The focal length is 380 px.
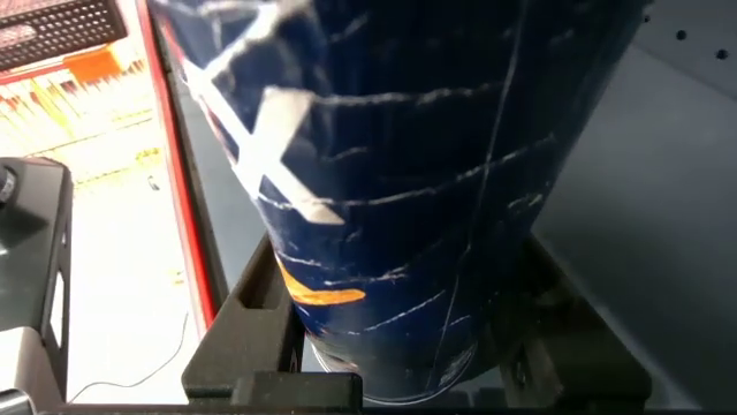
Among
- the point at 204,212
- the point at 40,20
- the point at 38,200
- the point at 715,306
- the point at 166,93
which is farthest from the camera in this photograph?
the point at 40,20

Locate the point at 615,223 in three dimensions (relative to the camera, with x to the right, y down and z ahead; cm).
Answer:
(11.6, 0.7, 17.5)

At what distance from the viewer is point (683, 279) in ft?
0.512

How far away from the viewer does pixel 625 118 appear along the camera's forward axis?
0.216 meters

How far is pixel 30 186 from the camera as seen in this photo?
0.370 metres

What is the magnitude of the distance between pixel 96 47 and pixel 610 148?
2.230 ft

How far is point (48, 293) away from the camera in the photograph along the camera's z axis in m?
0.311

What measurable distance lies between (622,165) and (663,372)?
0.338 ft

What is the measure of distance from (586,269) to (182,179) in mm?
210

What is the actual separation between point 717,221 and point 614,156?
0.053 meters

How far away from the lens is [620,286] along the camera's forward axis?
0.519 feet

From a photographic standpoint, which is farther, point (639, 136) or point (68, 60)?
point (68, 60)

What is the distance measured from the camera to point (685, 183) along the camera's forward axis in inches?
7.20

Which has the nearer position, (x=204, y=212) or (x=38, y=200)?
(x=204, y=212)

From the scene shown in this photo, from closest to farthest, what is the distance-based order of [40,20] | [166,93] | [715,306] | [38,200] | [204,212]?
1. [715,306]
2. [204,212]
3. [166,93]
4. [38,200]
5. [40,20]

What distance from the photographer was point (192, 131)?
232 millimetres

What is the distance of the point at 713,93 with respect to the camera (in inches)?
8.28

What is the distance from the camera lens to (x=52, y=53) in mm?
545

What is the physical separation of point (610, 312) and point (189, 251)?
0.623ft

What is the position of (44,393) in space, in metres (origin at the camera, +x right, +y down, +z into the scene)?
(-0.244, 0.141, 0.282)

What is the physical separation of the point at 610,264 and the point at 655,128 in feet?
0.315

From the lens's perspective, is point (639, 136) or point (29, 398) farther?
point (29, 398)

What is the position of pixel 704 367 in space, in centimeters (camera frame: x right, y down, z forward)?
(12.4, 5.9, 13.7)
